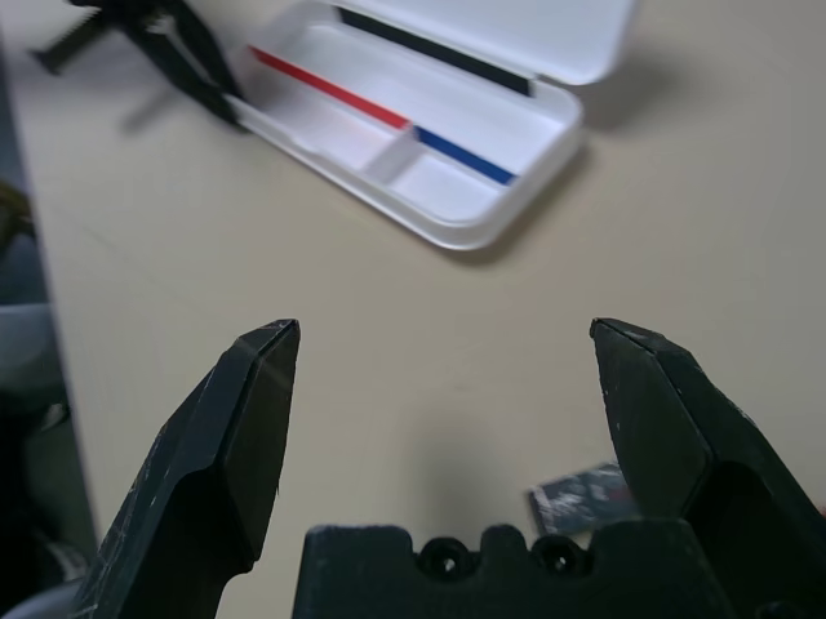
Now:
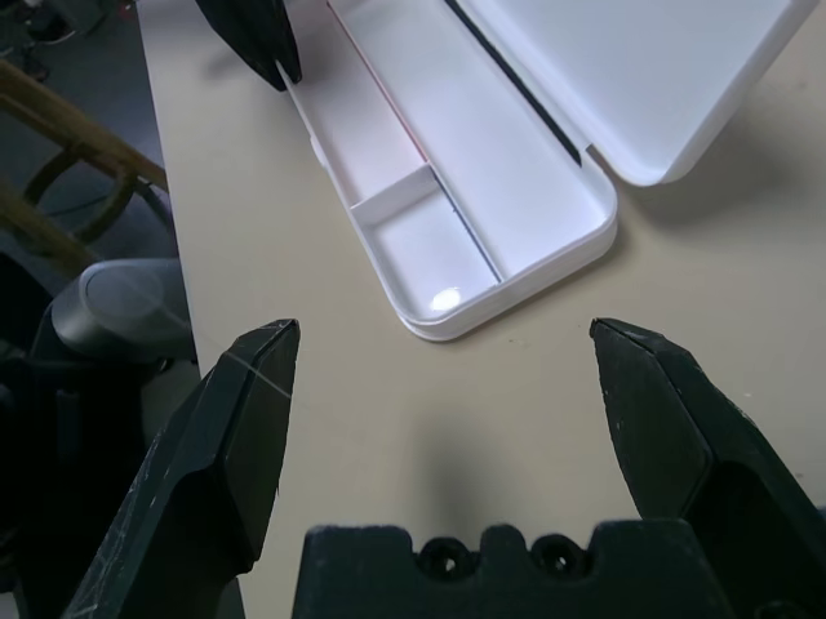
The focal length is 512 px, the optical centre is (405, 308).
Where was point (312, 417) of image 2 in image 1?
hidden
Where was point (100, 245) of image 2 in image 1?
out of view
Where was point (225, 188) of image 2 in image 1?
[96, 240]
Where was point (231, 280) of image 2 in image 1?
[102, 325]
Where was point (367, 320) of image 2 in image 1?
hidden
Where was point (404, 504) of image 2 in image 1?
hidden
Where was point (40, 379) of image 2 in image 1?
out of view
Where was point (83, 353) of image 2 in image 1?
out of view
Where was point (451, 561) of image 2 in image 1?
on the gripper
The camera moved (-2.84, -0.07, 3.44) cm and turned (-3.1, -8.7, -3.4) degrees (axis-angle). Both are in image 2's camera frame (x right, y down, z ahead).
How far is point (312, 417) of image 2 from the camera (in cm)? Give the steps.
Same point in image 1: hidden, so can't triangulate
Depth ≈ 18.2 cm
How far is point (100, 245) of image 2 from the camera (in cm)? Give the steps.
Same point in image 1: out of view, so can't triangulate
Depth ≈ 140.5 cm
